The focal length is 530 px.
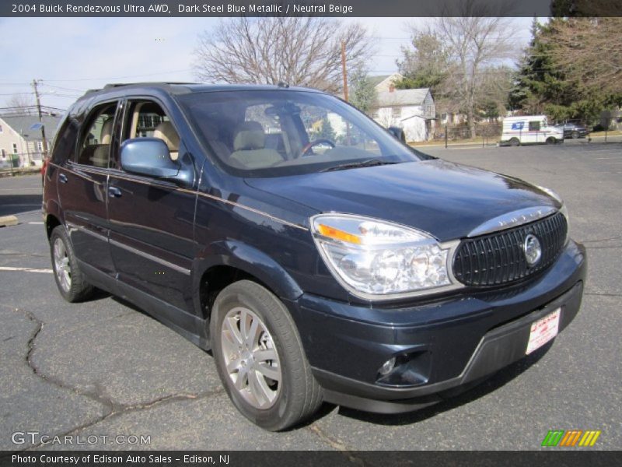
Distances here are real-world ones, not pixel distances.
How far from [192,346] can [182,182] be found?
1395 mm

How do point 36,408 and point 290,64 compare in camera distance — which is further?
point 290,64

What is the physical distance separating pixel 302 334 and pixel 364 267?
0.44 meters

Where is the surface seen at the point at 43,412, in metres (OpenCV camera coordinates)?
(-1.54, 1.03, 3.04)

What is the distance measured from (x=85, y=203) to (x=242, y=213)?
2.12 m

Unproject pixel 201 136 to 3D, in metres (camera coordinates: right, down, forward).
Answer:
(-0.65, -0.57, 3.12)

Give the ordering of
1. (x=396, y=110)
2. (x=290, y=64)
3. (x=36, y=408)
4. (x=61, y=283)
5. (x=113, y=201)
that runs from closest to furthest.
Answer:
1. (x=36, y=408)
2. (x=113, y=201)
3. (x=61, y=283)
4. (x=290, y=64)
5. (x=396, y=110)

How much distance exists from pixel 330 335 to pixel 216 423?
101 centimetres

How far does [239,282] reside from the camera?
2.69 meters

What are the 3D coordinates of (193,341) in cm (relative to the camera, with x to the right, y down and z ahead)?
(-72, 66, 322)

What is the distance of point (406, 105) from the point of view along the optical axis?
216ft

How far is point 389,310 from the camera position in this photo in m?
2.20

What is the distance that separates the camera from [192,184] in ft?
9.72

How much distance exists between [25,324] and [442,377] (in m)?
3.76

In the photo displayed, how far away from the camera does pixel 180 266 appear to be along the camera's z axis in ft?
10.2

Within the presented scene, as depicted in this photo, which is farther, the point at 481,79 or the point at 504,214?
the point at 481,79

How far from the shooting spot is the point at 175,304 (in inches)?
130

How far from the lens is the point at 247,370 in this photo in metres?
2.79

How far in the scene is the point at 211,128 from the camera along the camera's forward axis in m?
3.21

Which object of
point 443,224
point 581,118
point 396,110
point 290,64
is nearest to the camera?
point 443,224

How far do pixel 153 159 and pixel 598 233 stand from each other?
5853 millimetres

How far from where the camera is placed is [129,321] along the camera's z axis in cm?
443

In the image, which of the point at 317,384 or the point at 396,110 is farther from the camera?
the point at 396,110
